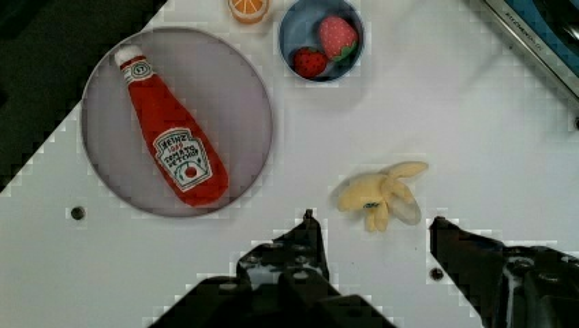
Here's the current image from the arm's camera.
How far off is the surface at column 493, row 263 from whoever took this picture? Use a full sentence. Relative to the camera, the surface at column 493, row 263 sits at a depth of 13.1 centimeters.
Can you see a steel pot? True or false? False
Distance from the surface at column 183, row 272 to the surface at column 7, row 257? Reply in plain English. Straight-line distance, the surface at column 7, row 257 to the surface at column 183, row 272: 24.4 centimeters.
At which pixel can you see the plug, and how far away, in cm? This photo doesn't show any plug.
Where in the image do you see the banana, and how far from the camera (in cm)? column 378, row 192, 56.5 centimeters
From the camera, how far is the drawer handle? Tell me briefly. No drawer handle in view, so I can't say.
